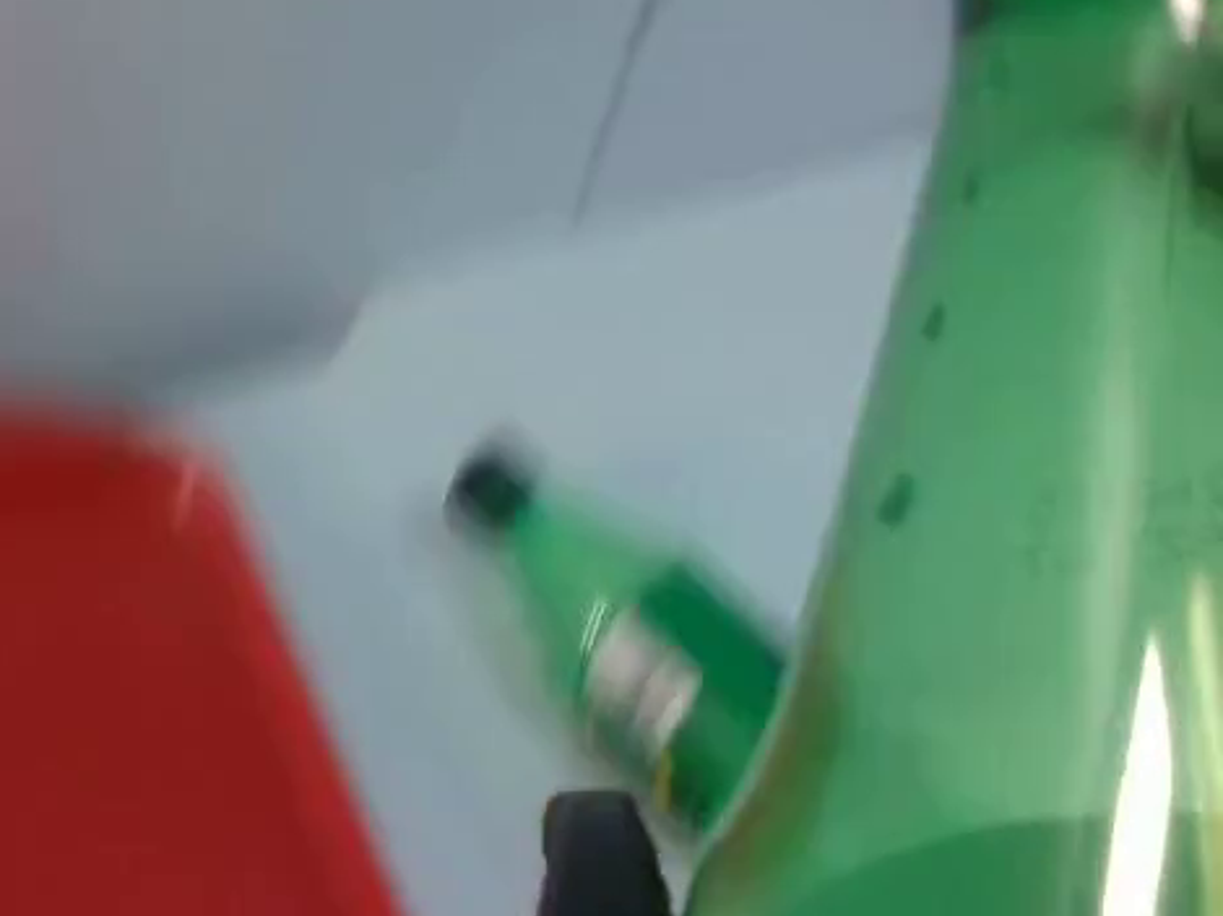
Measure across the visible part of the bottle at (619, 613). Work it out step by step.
True size ~ 5.9 cm
Edges: (550, 680), (680, 555)
Size in the image = sqrt((680 - 550)**2 + (680 - 555)**2) = 180 px
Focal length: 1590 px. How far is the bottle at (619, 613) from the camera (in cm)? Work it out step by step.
Depth = focal length * true size / size in the image = 1590 * 5.9 / 180 = 52.1 cm
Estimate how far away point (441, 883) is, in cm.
47.9
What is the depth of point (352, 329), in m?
0.65
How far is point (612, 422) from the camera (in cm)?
63.7
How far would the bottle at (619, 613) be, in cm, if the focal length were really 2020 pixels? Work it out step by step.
Depth = focal length * true size / size in the image = 2020 * 5.9 / 180 = 66.2 cm
